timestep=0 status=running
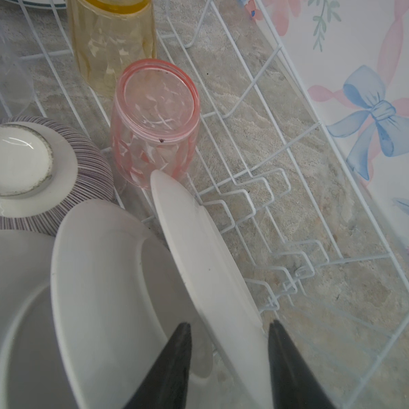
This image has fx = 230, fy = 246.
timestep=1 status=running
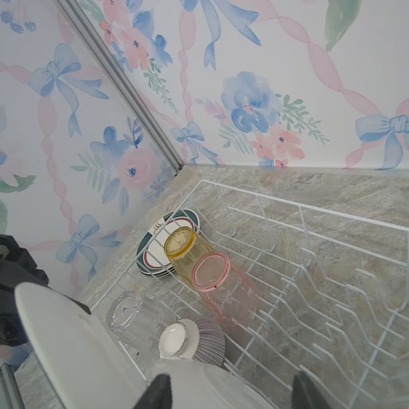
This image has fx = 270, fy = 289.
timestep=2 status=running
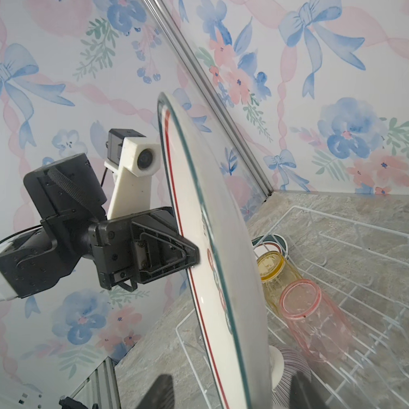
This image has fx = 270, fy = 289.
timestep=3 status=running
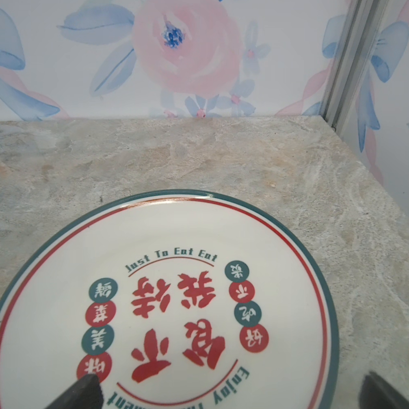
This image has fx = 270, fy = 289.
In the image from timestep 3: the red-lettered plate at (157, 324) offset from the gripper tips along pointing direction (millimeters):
73
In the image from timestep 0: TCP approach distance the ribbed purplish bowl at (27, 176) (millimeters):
95
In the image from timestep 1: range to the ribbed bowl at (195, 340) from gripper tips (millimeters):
319
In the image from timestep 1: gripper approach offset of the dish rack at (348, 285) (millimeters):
267
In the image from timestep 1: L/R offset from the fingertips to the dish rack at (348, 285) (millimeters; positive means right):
+178
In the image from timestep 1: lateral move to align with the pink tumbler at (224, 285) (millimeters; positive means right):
-6
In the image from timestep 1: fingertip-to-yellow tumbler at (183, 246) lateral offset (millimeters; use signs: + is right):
-76
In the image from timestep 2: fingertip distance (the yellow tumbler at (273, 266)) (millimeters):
388
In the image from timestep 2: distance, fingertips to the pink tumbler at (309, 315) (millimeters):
305
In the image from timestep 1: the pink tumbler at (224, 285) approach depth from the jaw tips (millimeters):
253
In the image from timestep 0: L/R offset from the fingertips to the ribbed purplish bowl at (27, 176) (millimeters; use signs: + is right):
-143
